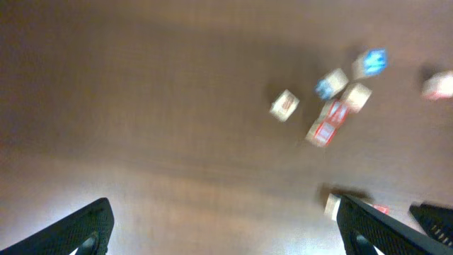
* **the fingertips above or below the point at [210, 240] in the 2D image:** above
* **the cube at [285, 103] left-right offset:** 4 in right
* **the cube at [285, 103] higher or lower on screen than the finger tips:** higher
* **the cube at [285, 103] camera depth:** 15 in
